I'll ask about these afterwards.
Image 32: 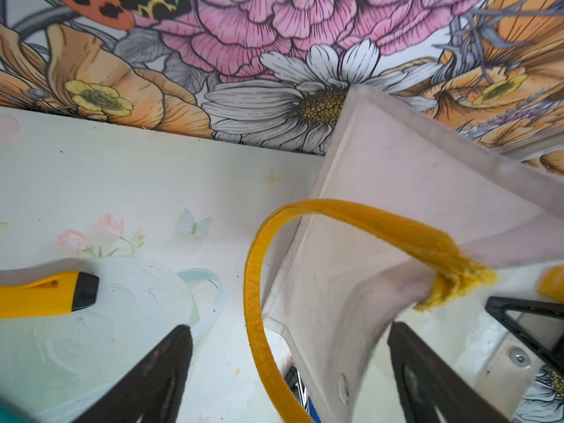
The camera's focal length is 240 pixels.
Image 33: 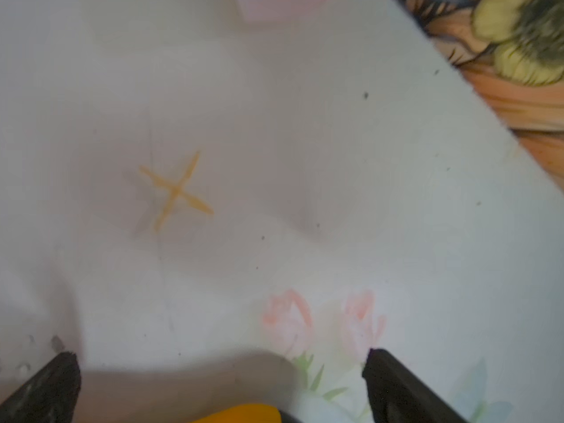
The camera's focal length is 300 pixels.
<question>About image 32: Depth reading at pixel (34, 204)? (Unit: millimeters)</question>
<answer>263mm.</answer>
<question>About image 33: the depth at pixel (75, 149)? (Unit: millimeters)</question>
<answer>86mm.</answer>
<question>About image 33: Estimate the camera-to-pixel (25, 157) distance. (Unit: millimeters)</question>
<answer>80mm.</answer>
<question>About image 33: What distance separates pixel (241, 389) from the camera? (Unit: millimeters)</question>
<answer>120mm.</answer>
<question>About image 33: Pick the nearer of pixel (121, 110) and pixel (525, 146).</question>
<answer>Pixel (121, 110).</answer>
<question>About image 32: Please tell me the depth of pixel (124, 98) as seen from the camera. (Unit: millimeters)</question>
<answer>280mm.</answer>
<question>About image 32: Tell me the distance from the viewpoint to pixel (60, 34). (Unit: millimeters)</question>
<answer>202mm.</answer>
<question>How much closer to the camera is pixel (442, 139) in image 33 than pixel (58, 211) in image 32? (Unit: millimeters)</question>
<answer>106mm.</answer>
